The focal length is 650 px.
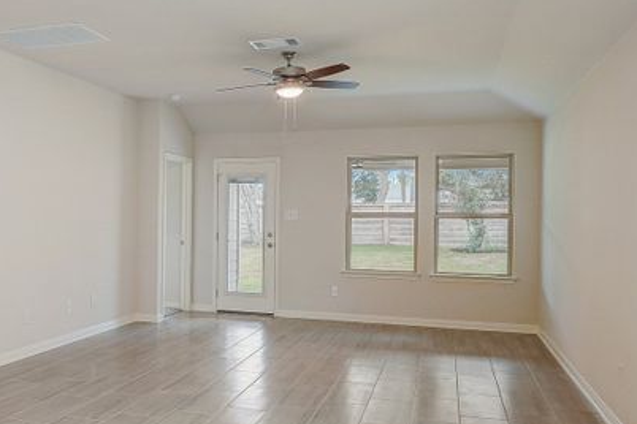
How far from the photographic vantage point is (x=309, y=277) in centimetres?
885

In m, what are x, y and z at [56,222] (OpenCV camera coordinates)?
(-2.61, 0.10, 6.10)

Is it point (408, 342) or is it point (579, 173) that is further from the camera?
point (408, 342)

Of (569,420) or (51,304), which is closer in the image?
(569,420)

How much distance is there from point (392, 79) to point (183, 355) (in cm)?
346

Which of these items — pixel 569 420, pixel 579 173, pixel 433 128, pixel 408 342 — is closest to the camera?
pixel 569 420

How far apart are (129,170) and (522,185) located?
4773 millimetres

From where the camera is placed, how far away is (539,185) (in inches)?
331

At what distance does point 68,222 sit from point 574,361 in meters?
4.81

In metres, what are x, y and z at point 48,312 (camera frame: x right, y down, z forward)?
(-2.63, 0.98, 5.96)

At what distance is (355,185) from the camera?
29.0ft

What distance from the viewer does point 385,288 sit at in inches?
343

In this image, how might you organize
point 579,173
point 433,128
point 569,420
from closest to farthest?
point 569,420 < point 579,173 < point 433,128

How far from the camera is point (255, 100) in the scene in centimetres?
791

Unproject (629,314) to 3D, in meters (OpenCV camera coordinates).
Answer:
(1.79, 0.61, 4.25)

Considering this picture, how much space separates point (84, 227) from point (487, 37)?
168 inches

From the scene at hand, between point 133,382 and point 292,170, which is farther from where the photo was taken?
point 292,170

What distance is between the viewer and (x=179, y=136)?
8513 mm

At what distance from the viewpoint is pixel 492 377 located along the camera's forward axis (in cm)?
589

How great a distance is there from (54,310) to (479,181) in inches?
211

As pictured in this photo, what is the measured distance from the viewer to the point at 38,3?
4088mm

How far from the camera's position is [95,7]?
13.8ft

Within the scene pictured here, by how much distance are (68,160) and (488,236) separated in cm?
518
